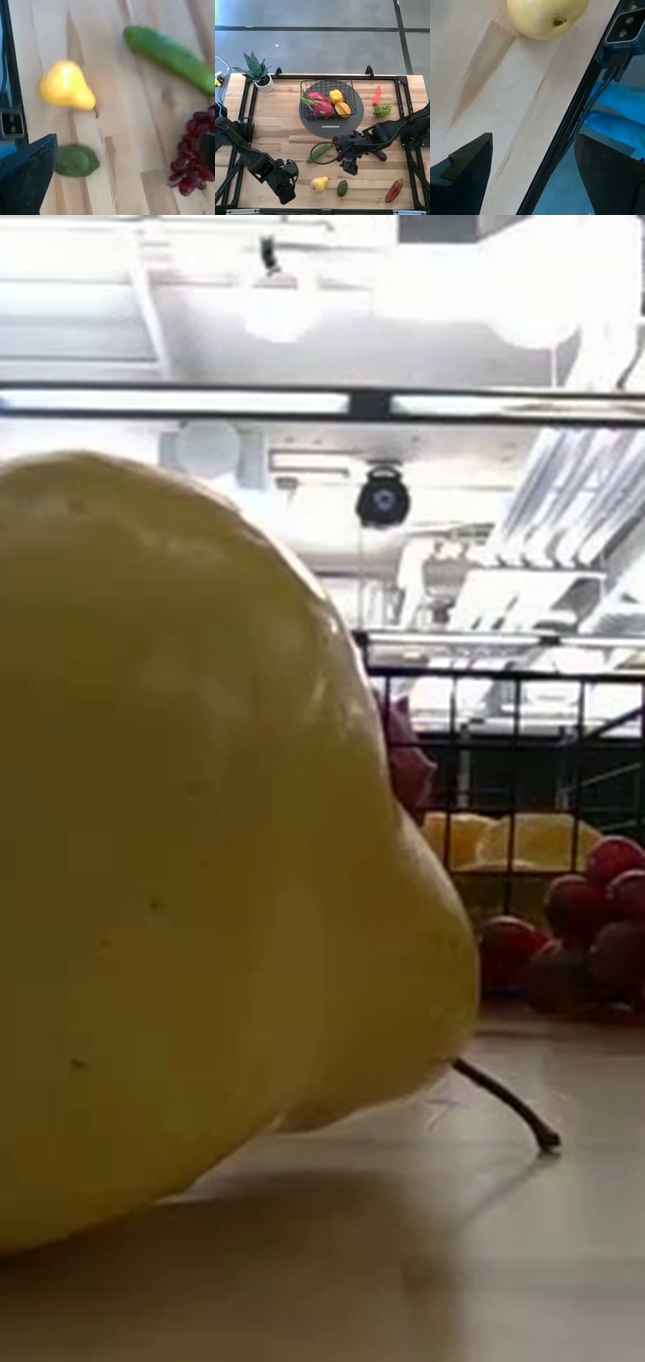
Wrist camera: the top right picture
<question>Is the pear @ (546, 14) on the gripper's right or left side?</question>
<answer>Looks like right.</answer>
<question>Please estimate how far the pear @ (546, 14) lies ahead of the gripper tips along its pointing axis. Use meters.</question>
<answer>0.079m along the approach axis.</answer>
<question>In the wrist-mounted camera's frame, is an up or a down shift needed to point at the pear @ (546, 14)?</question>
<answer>Shift up, then it points at the pear @ (546, 14).</answer>
